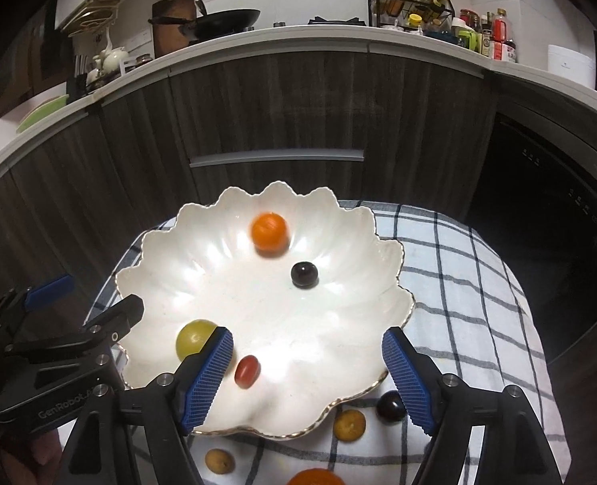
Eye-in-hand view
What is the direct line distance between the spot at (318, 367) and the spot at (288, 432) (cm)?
Somewhere around 8.7 cm.
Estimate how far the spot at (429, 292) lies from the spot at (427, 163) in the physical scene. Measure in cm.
I get 59.5 cm.
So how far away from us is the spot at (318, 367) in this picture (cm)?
Its depth is about 19.2 cm.
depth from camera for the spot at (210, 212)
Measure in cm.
30.2 cm or so.
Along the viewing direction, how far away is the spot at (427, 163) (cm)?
It's 68.4 cm away.
